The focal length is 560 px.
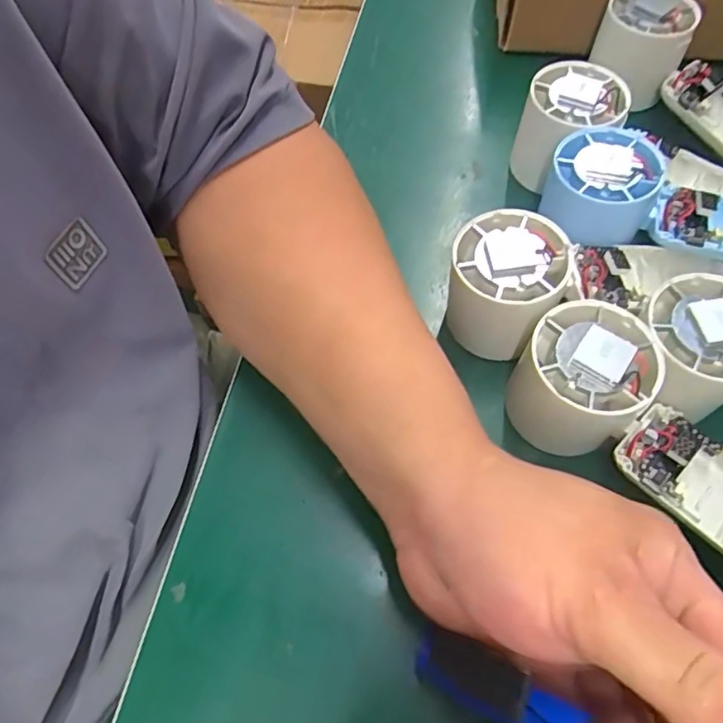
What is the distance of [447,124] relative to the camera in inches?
14.68

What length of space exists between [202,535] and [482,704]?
13.4 centimetres

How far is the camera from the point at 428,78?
1.316ft

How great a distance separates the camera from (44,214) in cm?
19.0

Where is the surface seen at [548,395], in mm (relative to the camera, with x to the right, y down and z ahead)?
(85, 16, 256)

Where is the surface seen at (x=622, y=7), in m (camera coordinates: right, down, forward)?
(0.160, -0.218, 0.345)

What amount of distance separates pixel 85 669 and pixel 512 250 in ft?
0.850

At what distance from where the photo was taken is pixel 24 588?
0.696ft

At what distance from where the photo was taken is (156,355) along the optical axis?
0.859 feet

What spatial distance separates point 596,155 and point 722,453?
153 mm

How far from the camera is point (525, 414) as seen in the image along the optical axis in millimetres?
272

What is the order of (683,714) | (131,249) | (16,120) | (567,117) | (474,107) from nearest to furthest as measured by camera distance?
(683,714), (16,120), (131,249), (567,117), (474,107)

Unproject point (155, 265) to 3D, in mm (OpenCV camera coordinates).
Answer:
(-91, -43, 248)

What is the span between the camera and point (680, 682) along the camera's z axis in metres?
0.141

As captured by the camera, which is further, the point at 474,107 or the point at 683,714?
the point at 474,107

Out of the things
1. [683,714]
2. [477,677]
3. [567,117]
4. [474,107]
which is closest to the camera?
[683,714]

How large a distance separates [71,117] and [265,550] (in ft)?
0.613

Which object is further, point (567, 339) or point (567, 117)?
point (567, 117)

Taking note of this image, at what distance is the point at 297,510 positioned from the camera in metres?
0.259

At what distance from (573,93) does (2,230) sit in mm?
281

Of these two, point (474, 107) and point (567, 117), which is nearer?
point (567, 117)

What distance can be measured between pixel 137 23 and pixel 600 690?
0.285 meters

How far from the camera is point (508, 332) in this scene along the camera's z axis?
0.260 meters
